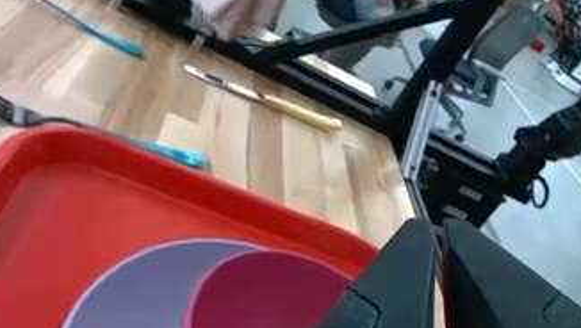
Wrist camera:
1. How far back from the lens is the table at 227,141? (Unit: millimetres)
635 mm
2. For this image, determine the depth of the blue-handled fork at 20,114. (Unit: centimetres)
50.3 cm
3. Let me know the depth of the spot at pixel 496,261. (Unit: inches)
3.2 in
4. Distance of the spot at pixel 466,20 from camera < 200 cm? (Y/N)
Y
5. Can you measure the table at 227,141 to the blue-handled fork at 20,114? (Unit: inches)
7.8 in
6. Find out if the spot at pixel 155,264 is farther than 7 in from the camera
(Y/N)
Y
